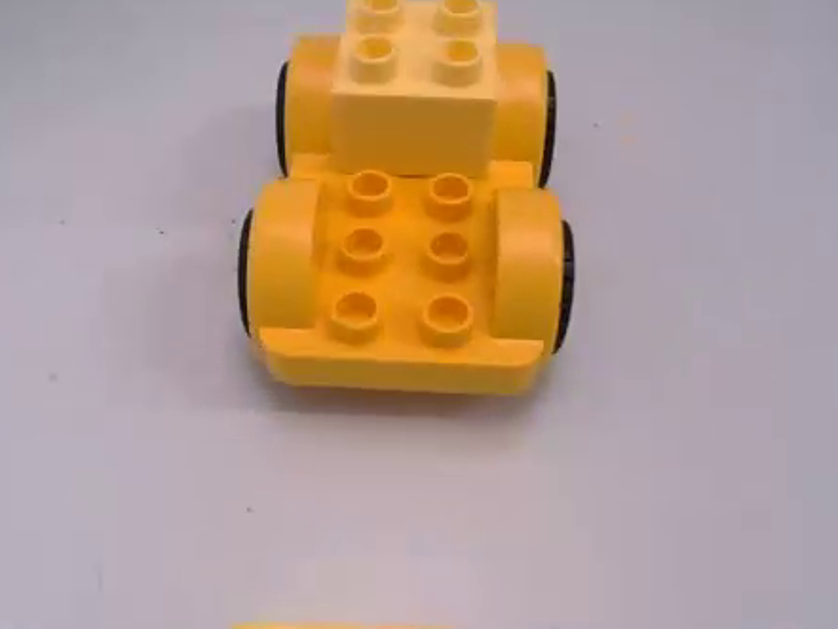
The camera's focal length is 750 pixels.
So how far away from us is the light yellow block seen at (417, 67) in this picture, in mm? 144 mm
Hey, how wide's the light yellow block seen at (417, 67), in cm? 3.1 cm
